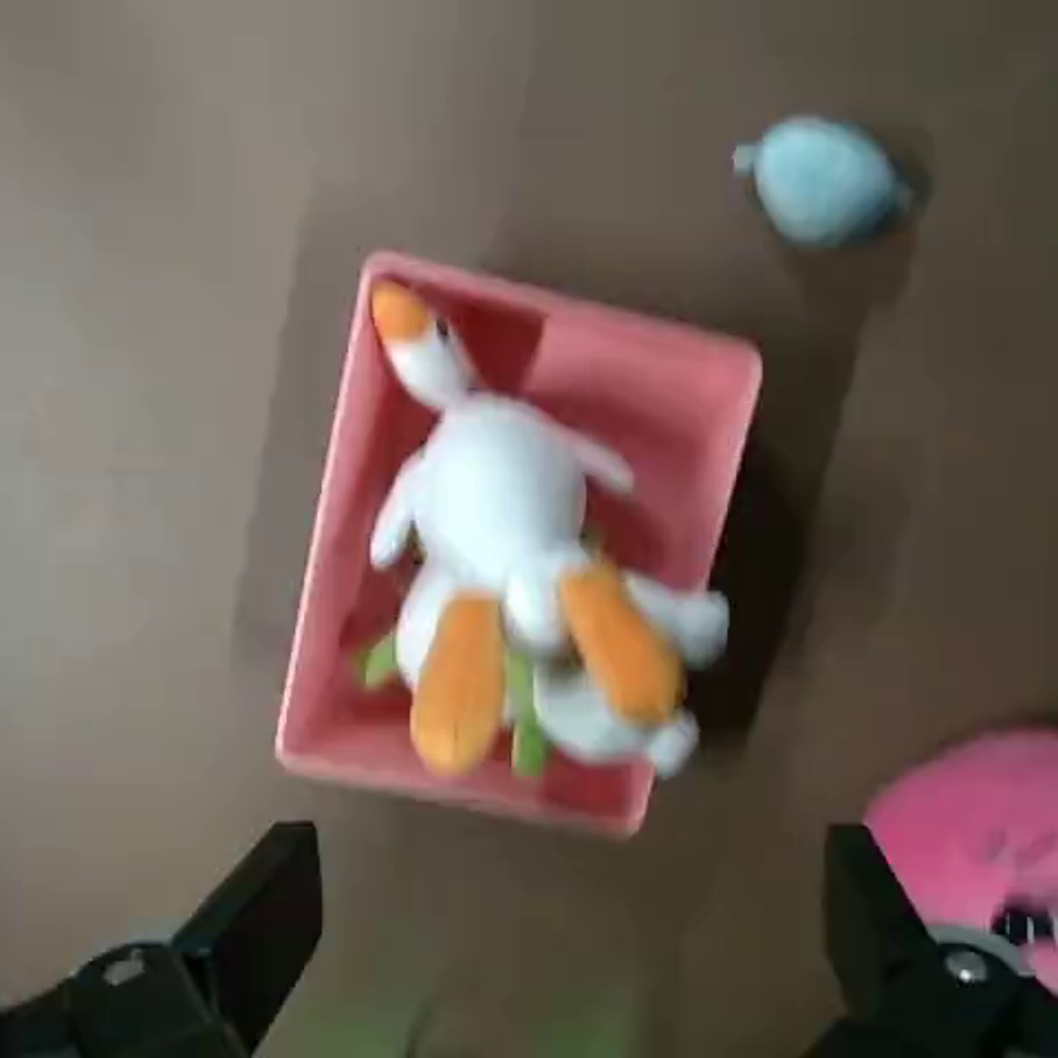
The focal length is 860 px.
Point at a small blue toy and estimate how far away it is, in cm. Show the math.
Pixel: (829, 188)
Endpoints: (783, 121), (861, 234)
Size in pixels = sqrt((861 - 783)**2 + (234 - 121)**2) = 137 px
Actual size ~ 8.7 cm
Depth = focal length * actual size / size in pixels = 860 * 8.7 / 137 = 54.6 cm
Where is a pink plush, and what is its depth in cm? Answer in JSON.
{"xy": [1010, 836], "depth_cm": 56.1}
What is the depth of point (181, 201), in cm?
57.3
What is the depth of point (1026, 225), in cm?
60.3
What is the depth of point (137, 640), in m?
0.624
